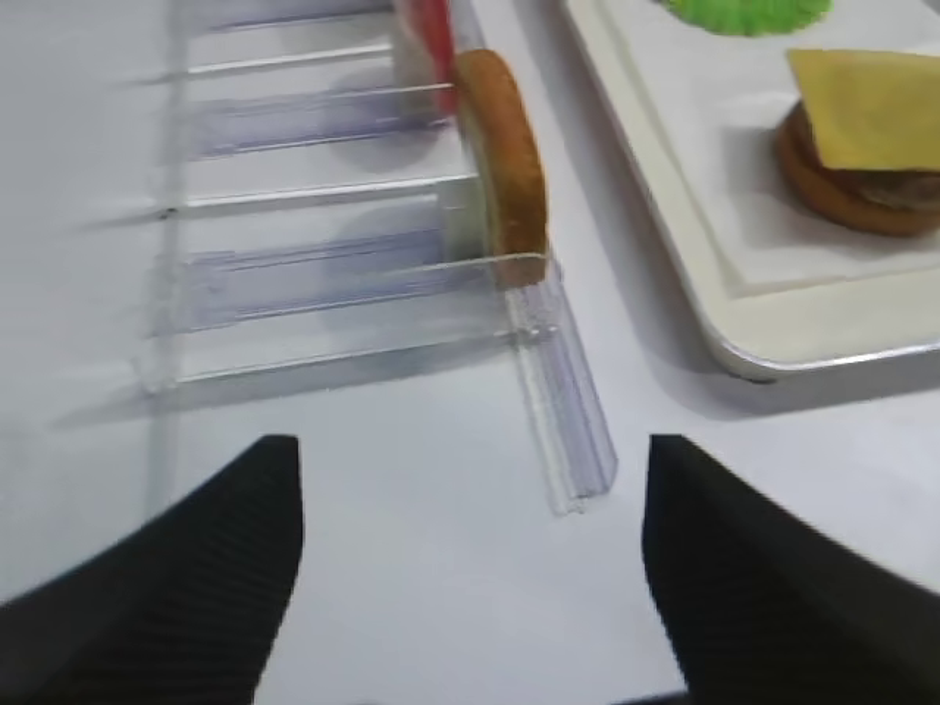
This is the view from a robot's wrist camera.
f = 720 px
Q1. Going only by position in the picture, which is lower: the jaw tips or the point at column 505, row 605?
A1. the point at column 505, row 605

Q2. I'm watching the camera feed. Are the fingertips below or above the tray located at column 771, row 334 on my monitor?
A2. below

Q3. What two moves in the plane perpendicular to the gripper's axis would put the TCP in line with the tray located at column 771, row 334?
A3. right: 5.1 in and down: 1.9 in

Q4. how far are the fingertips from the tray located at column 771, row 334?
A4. ~9.0 in

